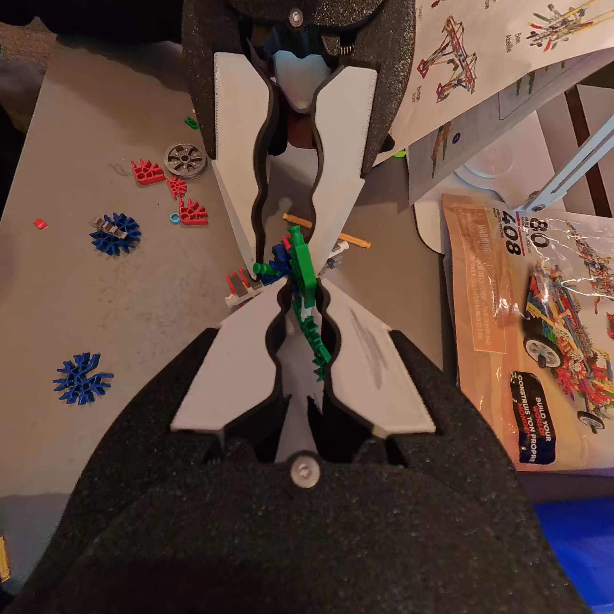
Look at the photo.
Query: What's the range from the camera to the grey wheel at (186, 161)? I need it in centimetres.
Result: about 24.4 cm
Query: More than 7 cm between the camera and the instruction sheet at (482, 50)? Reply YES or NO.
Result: YES
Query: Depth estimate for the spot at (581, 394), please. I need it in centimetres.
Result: about 22.5 cm
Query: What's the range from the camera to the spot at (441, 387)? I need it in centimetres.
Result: about 7.4 cm
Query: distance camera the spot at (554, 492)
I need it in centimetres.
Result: about 21.3 cm
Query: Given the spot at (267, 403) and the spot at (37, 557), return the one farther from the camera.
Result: the spot at (37, 557)
